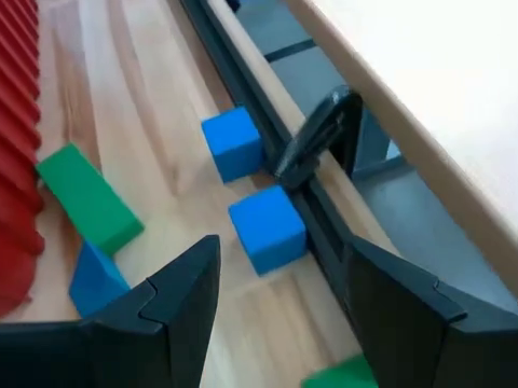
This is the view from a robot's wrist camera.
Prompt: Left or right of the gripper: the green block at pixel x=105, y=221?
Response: left

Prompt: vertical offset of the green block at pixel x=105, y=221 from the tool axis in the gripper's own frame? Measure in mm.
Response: 31 mm down

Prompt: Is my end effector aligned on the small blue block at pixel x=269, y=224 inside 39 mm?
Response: yep

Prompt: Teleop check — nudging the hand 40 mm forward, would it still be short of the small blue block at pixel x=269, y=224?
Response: yep

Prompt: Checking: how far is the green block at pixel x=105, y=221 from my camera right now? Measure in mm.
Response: about 206 mm

